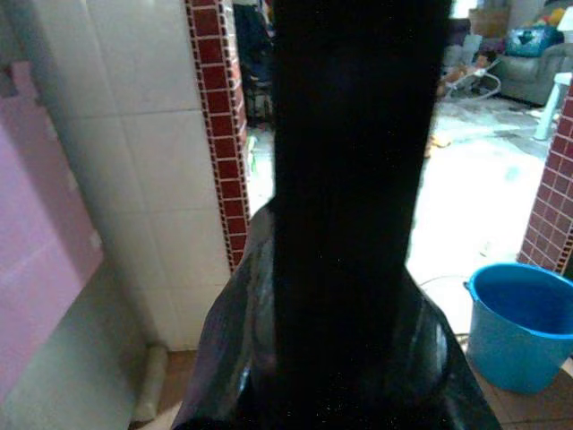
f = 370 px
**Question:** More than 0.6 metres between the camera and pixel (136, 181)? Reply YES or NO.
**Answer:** YES

